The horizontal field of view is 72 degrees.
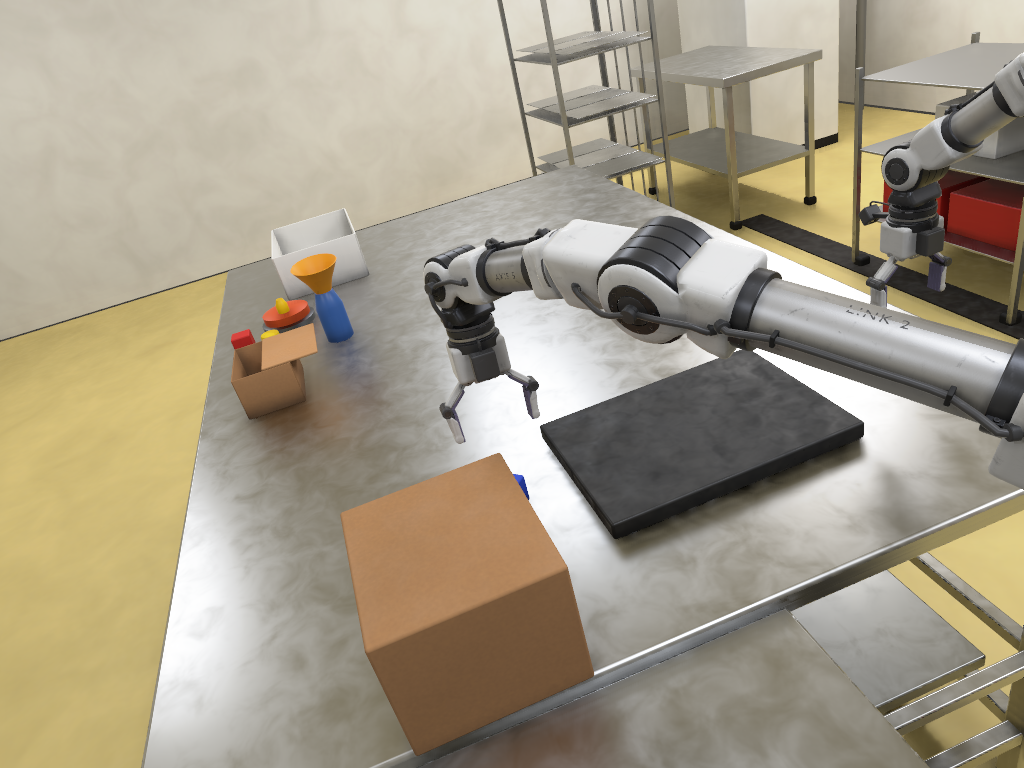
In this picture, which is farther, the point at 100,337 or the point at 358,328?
the point at 100,337

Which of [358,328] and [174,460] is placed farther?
[174,460]

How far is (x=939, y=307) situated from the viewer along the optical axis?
2.95 meters

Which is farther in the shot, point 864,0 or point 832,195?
point 864,0

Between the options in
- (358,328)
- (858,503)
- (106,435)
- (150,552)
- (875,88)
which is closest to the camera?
(858,503)

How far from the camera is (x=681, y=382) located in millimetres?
1258

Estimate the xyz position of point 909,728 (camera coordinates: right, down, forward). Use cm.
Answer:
(66.7, 57.8, 119.0)

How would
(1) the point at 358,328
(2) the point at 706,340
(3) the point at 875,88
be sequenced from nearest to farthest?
1. (2) the point at 706,340
2. (1) the point at 358,328
3. (3) the point at 875,88

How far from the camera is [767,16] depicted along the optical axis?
4.57 m

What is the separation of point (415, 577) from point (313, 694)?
0.854 ft

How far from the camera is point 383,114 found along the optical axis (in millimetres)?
5634

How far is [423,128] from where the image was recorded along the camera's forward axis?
227.06 inches

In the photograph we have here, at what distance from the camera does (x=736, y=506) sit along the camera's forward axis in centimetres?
100.9

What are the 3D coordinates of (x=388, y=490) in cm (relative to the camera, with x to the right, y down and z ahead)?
(-21.3, 18.4, 122.6)

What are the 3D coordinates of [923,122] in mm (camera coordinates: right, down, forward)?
(2949, -1874, 5086)

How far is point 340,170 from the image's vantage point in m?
5.72

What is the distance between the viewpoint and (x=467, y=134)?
5.89 meters

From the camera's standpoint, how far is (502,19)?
396.7 cm

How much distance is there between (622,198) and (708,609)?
1.71 meters

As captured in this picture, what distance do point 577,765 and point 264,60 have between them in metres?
5.61

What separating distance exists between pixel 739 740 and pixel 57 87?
5.93 meters

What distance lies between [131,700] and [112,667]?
192 millimetres

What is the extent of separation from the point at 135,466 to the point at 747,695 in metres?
3.23
